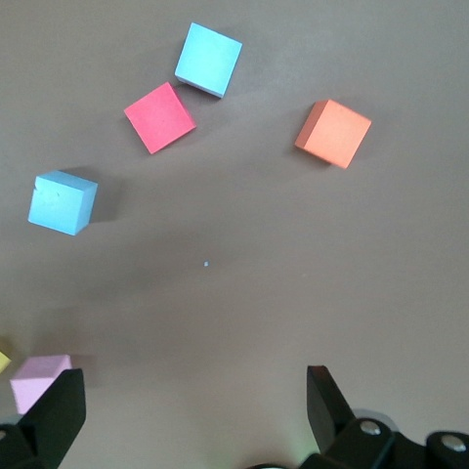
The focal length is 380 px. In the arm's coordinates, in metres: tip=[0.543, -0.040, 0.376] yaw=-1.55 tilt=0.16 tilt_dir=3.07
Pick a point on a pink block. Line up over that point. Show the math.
Pink block: pixel (158, 116)
Where the gripper would land: (214, 205)
Error right in the picture ≈ -0.061 m
Error up in the picture ≈ 0.117 m
Picture right, in the arm's axes = (cos(yaw), sin(yaw)) = (cos(-1.55), sin(-1.55)) = (0.021, -1.000)
Picture up, in the arm's axes = (-sin(yaw), cos(yaw)) = (1.000, 0.021)
Move = error right × picture right + error up × picture up = -0.061 × (0.021, -1.000) + 0.117 × (1.000, 0.021) = (0.116, 0.063) m
Target = tip + move = (0.543, -0.040) + (0.116, 0.063) = (0.659, 0.023) m
Distance to move = √(0.116² + 0.063²) = 0.132 m
Lined up before the move (within 0.02 m)? 0.132 ≥ 0.02, so no
